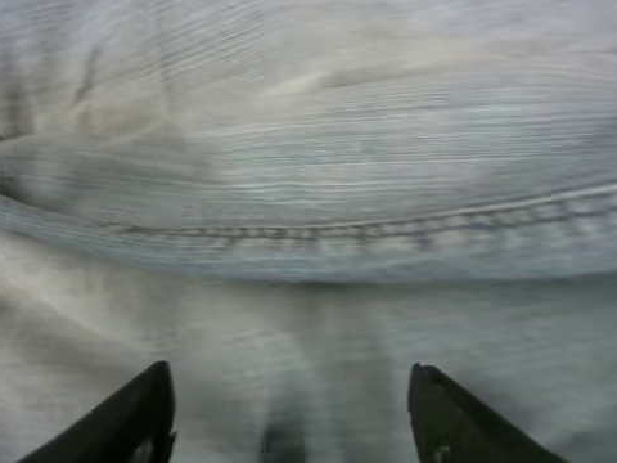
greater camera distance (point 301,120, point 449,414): point 301,120
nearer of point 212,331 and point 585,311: point 585,311
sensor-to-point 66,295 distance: 16.0 centimetres
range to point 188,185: 15.4 centimetres
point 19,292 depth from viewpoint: 16.4 centimetres
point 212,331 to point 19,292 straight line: 8.4 centimetres
